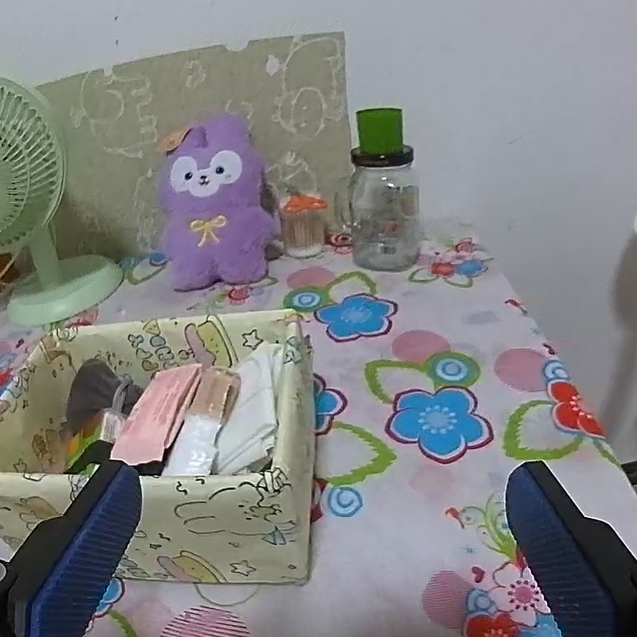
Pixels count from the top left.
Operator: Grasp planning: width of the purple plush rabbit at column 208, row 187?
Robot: 12.4 centimeters
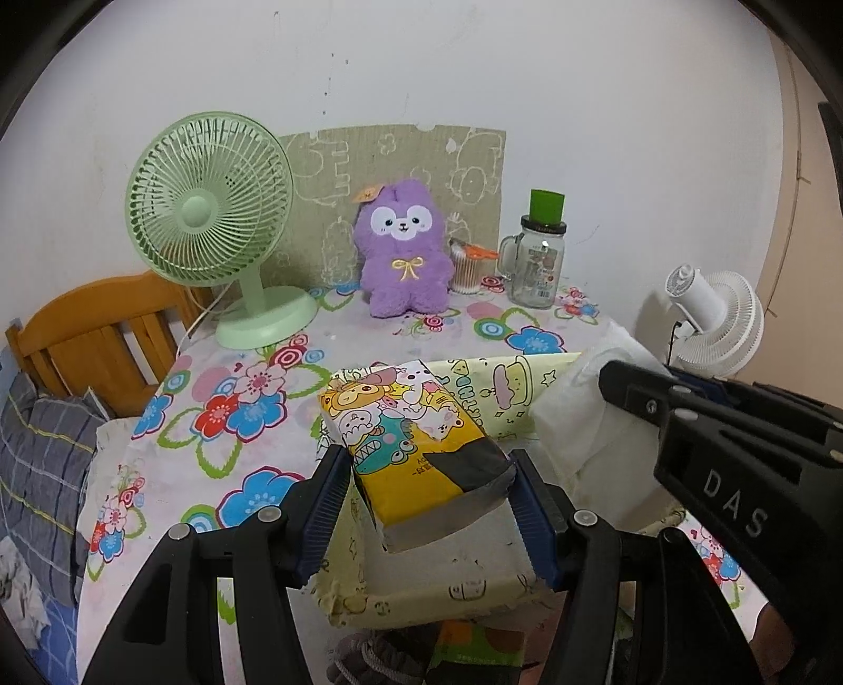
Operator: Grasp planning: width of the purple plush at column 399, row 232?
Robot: 11.9 centimeters
